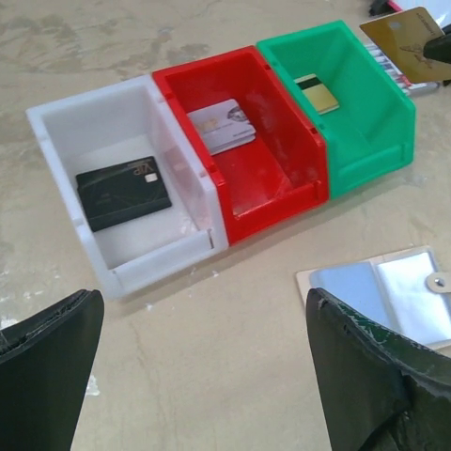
Operator: Which side edge, right or left, could the gold card seen at x=402, y=42 reach only after the longer sideways trip?
Robot: left
Operator: If the picture were gradually cropped from its left side, which of the black card seen at x=123, y=193 or the gold card seen at x=402, y=42 would survive longer?
Robot: the gold card
Operator: If the gripper's lateral error is its position minus the black card seen at x=123, y=193's, with leftward positive in the camera view, is that error positive or negative?
Robot: negative
Operator: With the gripper at the image centre, which of its sides is more likely to bump the card holder seen at x=383, y=296, left or right?
Robot: right
Operator: Tapping the green bin seen at x=375, y=116 on its right edge sends it which way, away from the centre or toward the centre of the image?
Robot: toward the centre
